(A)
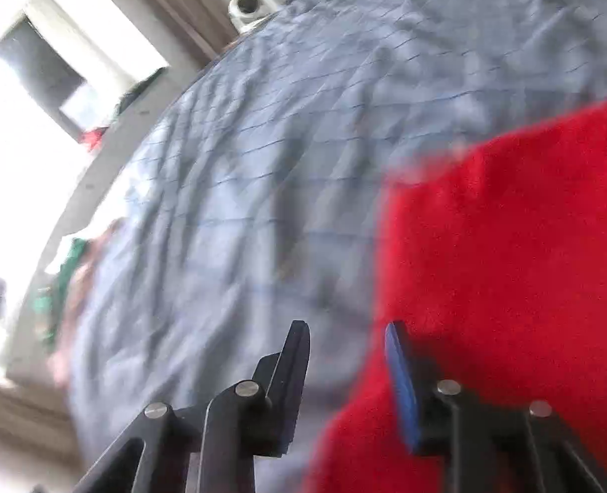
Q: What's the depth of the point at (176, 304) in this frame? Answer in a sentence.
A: It's about 28.5 cm away.
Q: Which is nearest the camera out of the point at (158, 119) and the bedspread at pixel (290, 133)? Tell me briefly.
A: Should be the bedspread at pixel (290, 133).
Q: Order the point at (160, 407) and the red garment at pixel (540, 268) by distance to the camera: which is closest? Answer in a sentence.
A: The point at (160, 407) is closest.
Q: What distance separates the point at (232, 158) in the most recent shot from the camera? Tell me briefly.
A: Roughly 38.0 cm.
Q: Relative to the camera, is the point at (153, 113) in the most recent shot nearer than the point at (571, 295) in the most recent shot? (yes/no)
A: No
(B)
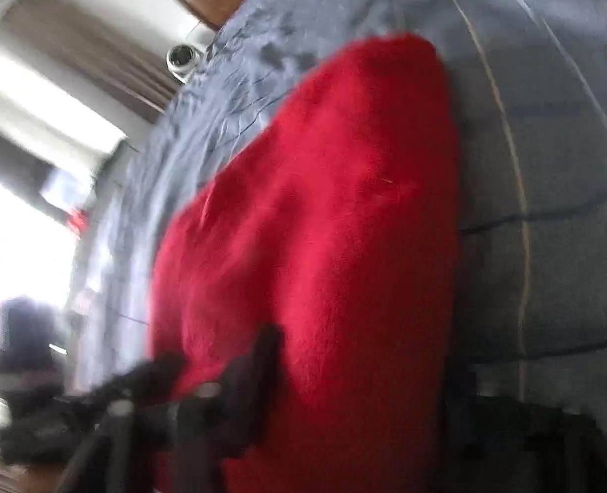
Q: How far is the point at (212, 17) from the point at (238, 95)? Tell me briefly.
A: Just about 159.8 cm.
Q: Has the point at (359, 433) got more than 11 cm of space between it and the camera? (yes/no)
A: No
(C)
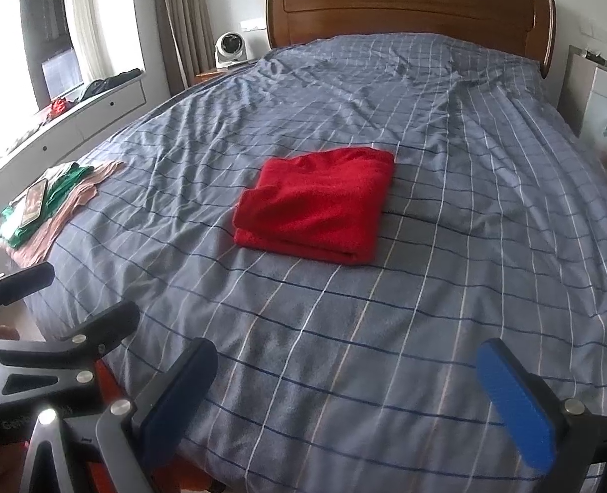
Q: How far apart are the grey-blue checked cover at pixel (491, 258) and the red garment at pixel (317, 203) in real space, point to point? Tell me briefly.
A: Around 22.8 cm, point to point.
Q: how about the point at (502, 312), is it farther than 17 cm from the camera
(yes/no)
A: Yes
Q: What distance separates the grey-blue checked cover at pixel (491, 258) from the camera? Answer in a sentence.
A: It's 32.8 cm away.
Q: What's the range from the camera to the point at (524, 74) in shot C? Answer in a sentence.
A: The camera is 99.0 cm from the point at (524, 74) in shot C.
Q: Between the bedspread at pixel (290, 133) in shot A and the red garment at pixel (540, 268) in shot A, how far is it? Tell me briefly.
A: About 28.9 cm, straight-line.
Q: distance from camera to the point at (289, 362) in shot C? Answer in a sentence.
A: The depth is 27.1 cm.
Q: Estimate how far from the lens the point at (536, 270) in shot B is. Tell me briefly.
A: About 6.9 cm from the camera.
